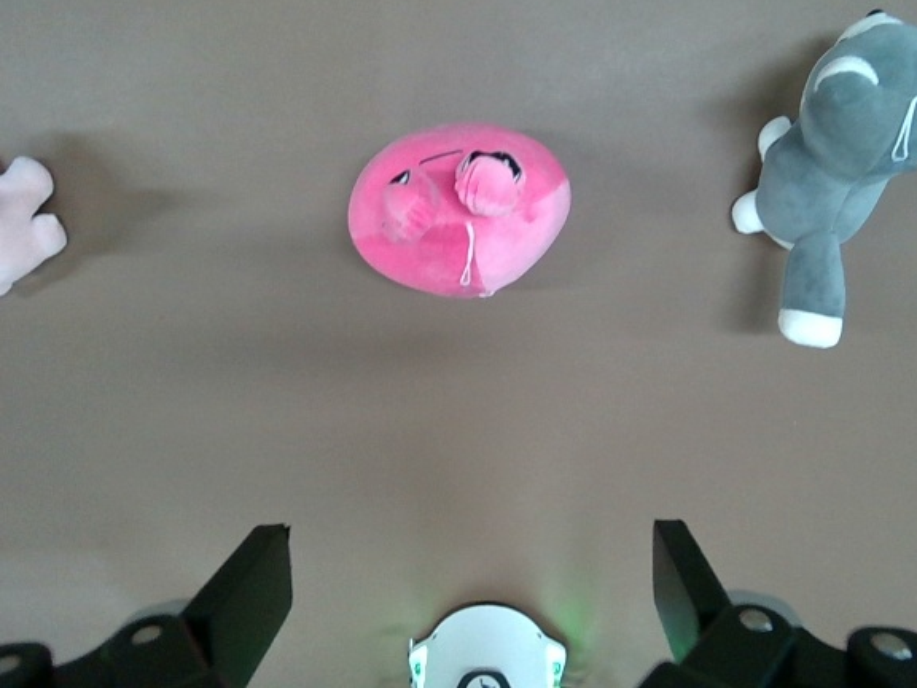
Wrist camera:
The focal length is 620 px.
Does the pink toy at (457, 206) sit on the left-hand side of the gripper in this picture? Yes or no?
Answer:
Yes.
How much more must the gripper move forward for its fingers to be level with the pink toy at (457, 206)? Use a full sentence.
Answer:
The remaining forward travel before the fingers are even with the pink toy at (457, 206) is 12.1 inches.
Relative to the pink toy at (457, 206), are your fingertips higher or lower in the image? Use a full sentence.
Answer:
The fingertips are lower in the image.
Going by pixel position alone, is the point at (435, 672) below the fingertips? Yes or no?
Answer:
Yes.
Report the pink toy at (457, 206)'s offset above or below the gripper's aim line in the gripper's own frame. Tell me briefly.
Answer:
Move the gripper 4.0 inches up.
